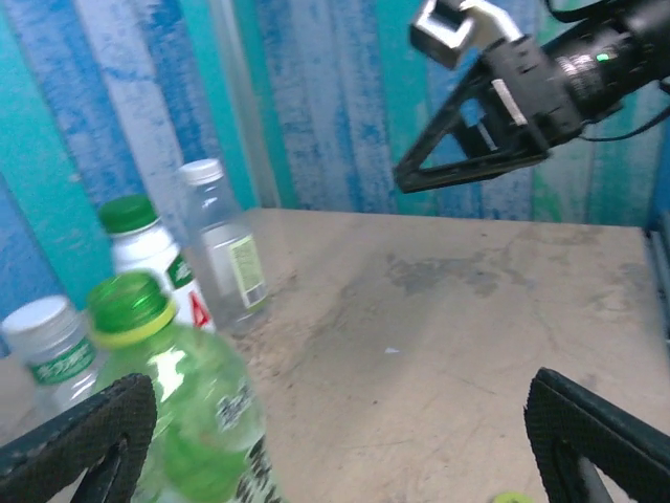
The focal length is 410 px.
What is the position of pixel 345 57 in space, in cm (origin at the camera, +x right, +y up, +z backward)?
(1.6, 34.5, -72.1)

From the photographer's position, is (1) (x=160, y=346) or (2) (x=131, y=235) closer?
(1) (x=160, y=346)

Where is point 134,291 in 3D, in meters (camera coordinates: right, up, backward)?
(-0.073, -0.014, -0.147)

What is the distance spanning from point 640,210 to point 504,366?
0.42 metres

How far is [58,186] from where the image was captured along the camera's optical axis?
1.916ft

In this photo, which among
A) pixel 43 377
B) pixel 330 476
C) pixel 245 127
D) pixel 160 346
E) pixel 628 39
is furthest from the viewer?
pixel 245 127

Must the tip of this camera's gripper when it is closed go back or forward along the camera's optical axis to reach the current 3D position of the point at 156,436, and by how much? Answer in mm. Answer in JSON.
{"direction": "forward", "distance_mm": 49}

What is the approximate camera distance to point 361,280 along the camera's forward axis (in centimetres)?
55.5

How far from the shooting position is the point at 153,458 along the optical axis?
0.484ft

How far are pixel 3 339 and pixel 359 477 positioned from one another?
0.52 m

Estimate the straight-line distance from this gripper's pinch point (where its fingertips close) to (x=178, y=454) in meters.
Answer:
0.09

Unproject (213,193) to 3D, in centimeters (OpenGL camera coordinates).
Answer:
(-12.8, 6.1, -42.3)

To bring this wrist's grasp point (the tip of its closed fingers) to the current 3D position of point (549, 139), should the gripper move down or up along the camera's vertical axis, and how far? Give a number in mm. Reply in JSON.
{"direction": "up", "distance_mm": 96}

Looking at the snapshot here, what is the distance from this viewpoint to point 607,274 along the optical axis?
1.564 ft

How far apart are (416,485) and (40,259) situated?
0.57m

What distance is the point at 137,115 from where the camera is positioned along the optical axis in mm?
680

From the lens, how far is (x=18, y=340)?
254 mm

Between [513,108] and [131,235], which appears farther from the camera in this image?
[131,235]

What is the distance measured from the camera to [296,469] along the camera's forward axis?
0.31 m

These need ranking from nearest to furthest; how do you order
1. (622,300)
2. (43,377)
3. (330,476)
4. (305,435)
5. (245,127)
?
(43,377), (330,476), (305,435), (622,300), (245,127)

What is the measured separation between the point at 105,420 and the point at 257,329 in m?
0.42

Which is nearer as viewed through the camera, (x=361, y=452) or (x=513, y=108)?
(x=513, y=108)

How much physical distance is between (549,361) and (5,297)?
25.87 inches

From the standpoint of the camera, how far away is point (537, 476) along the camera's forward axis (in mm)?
280

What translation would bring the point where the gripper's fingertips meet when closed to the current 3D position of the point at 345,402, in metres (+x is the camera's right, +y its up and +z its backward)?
(0.007, -0.102, -0.271)

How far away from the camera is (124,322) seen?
0.14m

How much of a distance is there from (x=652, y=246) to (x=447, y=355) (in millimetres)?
357
